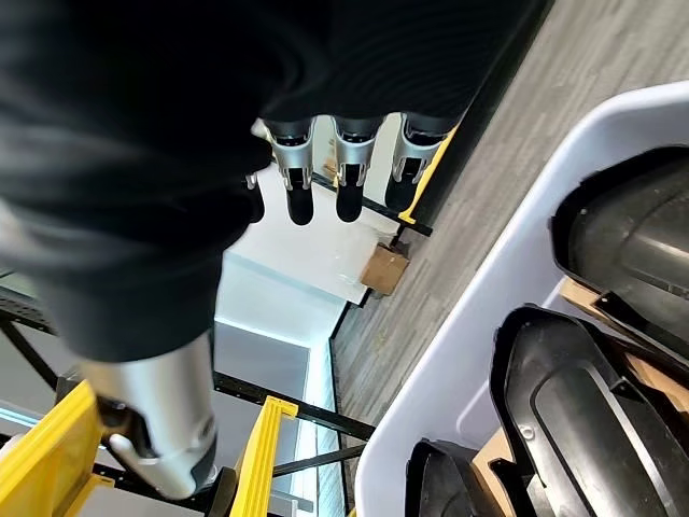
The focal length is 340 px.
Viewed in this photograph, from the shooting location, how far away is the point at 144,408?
68 mm

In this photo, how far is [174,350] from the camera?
0.210 ft

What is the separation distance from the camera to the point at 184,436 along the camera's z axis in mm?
76

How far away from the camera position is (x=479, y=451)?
1.148 feet

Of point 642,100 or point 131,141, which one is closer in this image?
point 131,141

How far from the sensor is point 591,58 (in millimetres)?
921

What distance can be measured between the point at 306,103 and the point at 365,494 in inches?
17.47

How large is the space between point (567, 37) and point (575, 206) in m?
1.099

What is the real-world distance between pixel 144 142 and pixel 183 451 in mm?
66

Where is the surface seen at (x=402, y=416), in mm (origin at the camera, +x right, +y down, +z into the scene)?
(89, 170, 409)

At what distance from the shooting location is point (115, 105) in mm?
43

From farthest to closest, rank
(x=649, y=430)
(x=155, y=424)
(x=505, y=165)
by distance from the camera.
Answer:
1. (x=505, y=165)
2. (x=649, y=430)
3. (x=155, y=424)

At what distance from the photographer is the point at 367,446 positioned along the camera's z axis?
0.427 meters

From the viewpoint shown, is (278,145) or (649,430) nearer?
(278,145)

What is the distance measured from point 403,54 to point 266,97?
2.7 cm

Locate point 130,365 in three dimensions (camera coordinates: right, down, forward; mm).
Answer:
(-36, 16, 62)

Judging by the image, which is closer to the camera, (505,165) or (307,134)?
(307,134)

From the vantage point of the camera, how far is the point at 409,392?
0.401 meters

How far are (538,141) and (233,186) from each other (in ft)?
3.876

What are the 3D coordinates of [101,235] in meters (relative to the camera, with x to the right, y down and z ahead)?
(-0.033, -0.006, 0.049)

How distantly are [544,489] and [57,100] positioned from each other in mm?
354

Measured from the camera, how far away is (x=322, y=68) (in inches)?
2.41

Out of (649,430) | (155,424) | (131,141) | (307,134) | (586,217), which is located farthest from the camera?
(586,217)
